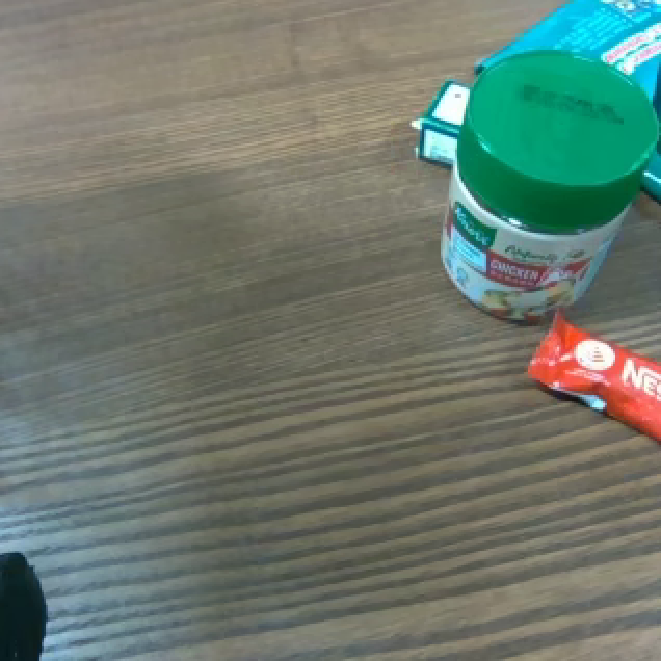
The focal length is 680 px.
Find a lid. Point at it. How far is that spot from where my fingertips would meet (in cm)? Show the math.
Where the fingertips would meet: pixel (387, 590), depth ≈ 9.5 cm
Lid: pixel (560, 131), depth ≈ 22.4 cm
Ahead = object depth - fingertip depth = 22.4 - 9.5 = 12.9 cm
Right of the fingertips ≈ 5.6 cm
Down from the fingertips ≈ -10.6 cm
Total distance = √(ahead² + right² + down²) = √(12.9² + 5.6² + (-10.6)²) = 17.6 cm
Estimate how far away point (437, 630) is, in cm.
22.4
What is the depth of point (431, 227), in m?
0.306
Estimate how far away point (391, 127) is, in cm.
33.6
